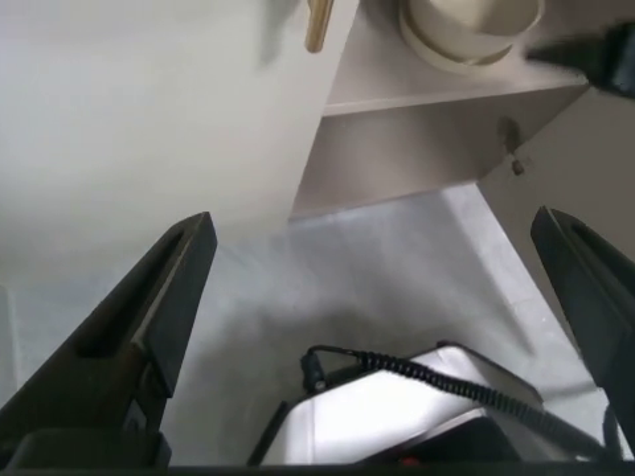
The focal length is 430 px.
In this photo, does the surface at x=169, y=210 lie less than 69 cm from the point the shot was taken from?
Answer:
Yep
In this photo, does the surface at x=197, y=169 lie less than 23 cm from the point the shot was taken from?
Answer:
Nope
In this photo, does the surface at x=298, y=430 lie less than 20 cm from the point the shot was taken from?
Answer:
Nope
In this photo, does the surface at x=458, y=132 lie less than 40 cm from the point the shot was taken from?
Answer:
Nope
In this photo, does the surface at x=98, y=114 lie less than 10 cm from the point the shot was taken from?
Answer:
Nope
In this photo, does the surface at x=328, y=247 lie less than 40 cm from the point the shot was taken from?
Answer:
Nope
